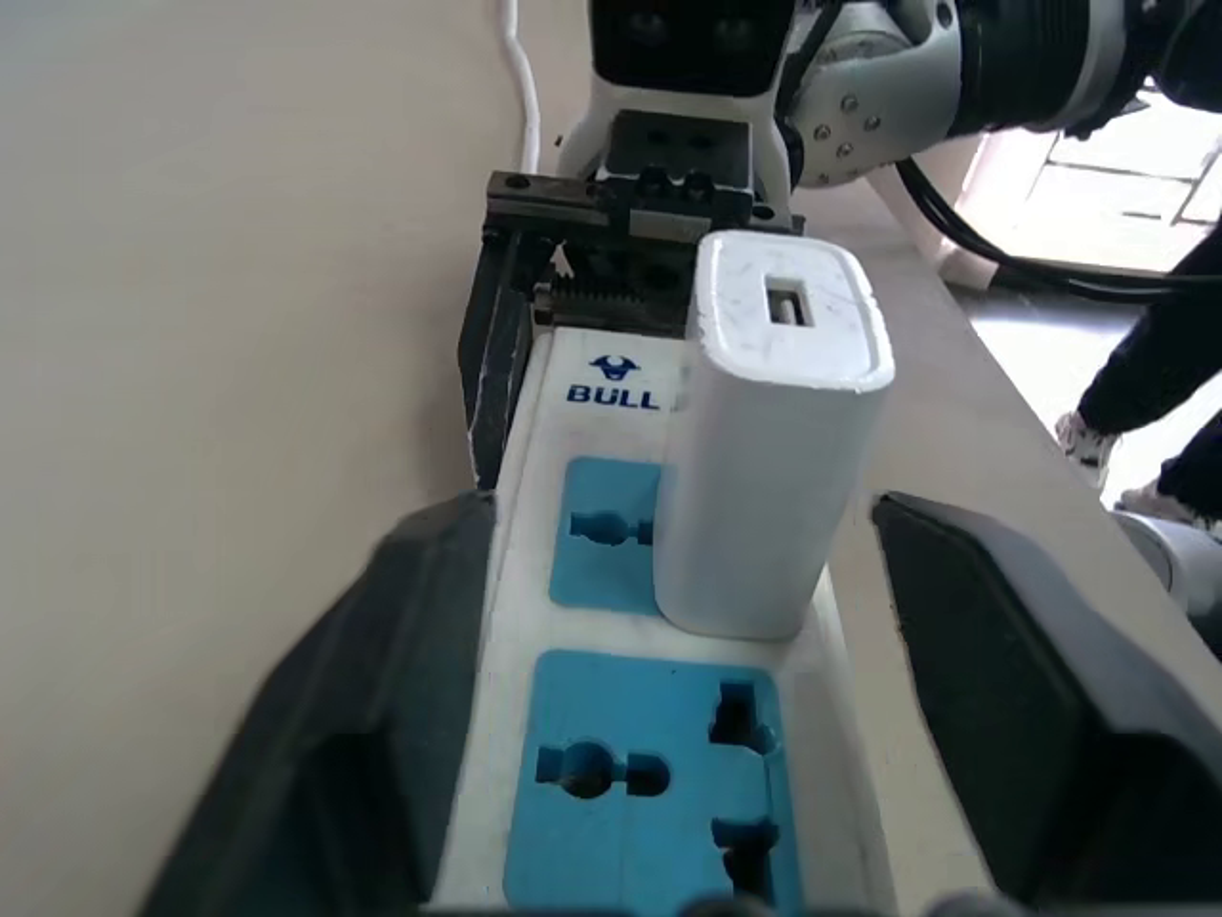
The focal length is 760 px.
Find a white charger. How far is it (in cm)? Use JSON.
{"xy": [768, 446], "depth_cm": 9.2}
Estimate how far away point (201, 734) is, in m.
0.130
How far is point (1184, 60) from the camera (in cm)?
24.3
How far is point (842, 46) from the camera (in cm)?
23.8
